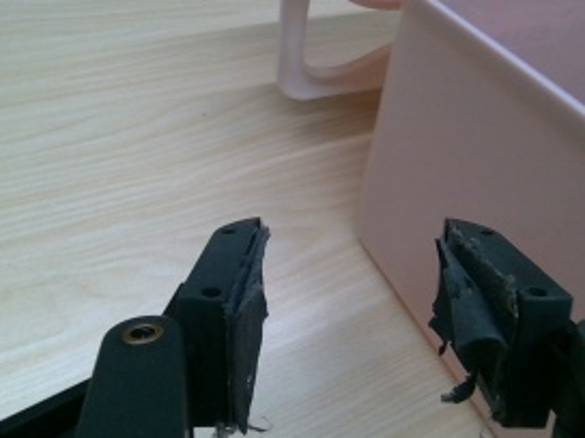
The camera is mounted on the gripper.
nearest to cam (the spot at (502, 271)|the spot at (224, 16)):
The spot at (502, 271)
nearest to cam (the spot at (168, 265)|the spot at (134, 3)):
The spot at (168, 265)
nearest to cam (the spot at (37, 372)|the spot at (315, 20)):
The spot at (37, 372)
measured depth of the spot at (429, 351):
20.1 cm
the spot at (134, 3) / the spot at (168, 265) distance:
28.0 cm
line length the spot at (37, 372) to the spot at (224, 16):
31.8 cm
spatial distance the spot at (315, 20) to the spot at (429, 351):
31.2 cm
